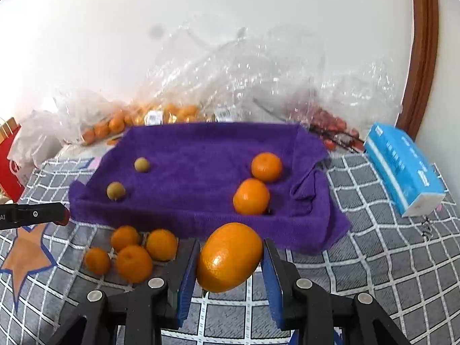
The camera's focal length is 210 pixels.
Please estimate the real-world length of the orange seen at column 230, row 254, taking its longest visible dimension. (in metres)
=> I make the orange seen at column 230, row 254 about 0.042 metres.
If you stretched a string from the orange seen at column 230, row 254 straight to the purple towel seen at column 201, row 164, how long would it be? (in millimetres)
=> That's roughly 239 millimetres.
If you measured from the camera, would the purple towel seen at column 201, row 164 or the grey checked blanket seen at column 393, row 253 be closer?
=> The grey checked blanket is nearer the lens.
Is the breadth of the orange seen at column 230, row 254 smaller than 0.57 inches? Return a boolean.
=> false
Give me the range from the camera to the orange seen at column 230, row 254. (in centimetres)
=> About 10.0 centimetres.
